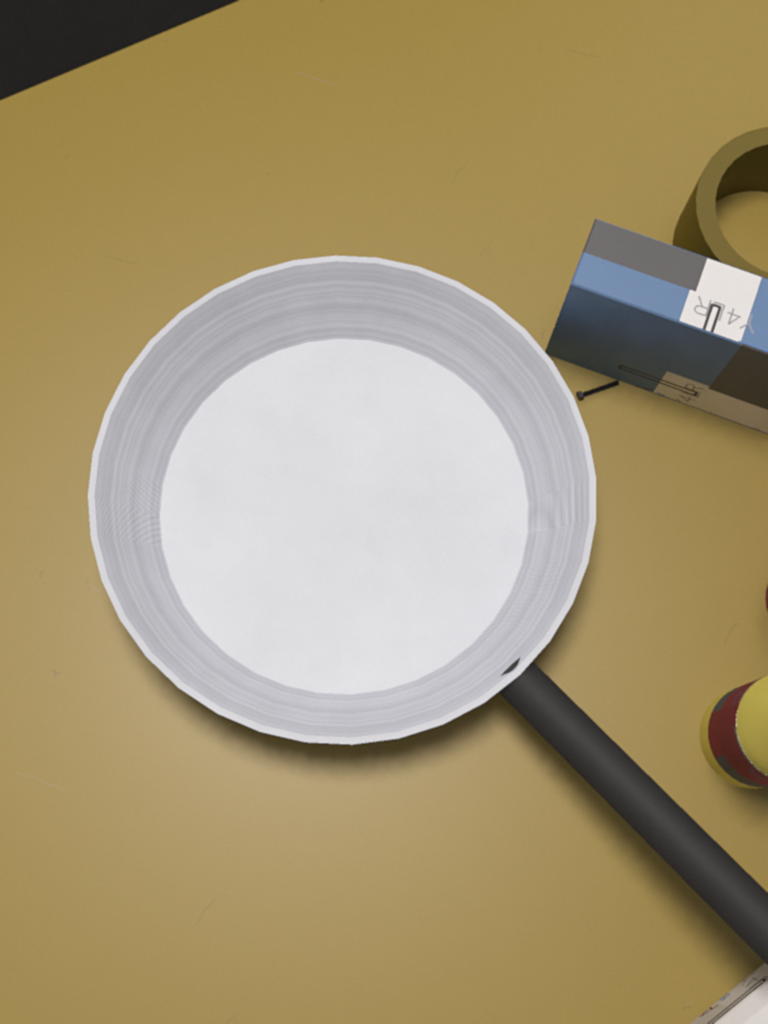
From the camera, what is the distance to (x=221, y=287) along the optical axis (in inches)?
23.30

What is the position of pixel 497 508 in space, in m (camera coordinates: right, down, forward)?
(0.058, -0.002, 0.607)

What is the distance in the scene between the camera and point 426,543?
0.602 meters

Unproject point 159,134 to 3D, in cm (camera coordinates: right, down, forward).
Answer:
(-12.4, -20.9, 66.4)

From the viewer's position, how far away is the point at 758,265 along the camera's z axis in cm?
65.0

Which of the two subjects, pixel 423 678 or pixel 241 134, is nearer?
pixel 423 678

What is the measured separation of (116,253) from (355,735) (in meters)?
0.293

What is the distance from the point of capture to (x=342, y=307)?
616mm

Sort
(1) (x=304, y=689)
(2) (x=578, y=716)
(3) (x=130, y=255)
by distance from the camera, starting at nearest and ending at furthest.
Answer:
(2) (x=578, y=716), (1) (x=304, y=689), (3) (x=130, y=255)

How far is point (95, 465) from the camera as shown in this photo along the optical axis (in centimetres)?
56.7

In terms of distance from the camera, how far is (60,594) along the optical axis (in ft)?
1.955

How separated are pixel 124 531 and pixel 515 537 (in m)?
0.193

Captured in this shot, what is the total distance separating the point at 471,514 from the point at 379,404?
7.5 cm

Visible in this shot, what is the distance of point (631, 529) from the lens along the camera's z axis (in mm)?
610

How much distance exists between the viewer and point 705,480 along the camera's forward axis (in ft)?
2.027

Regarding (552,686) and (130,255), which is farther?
(130,255)

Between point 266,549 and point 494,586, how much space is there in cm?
11.5
